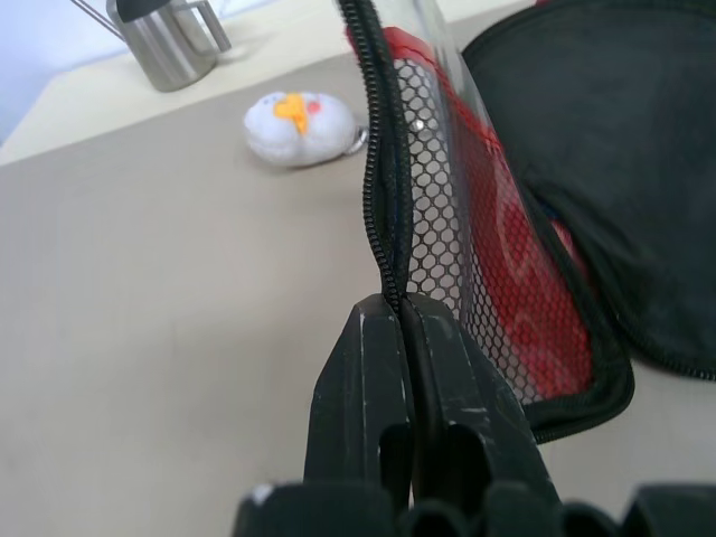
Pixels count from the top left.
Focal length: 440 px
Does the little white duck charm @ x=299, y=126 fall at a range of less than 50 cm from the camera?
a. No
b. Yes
b. Yes
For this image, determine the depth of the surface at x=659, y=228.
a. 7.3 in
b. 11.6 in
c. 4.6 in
a. 7.3 in
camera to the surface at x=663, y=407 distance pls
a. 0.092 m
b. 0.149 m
b. 0.149 m
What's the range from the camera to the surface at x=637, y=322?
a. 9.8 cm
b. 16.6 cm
b. 16.6 cm
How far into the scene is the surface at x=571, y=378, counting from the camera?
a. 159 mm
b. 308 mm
a. 159 mm
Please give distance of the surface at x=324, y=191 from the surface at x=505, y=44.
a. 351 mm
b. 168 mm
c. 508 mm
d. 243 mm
b. 168 mm
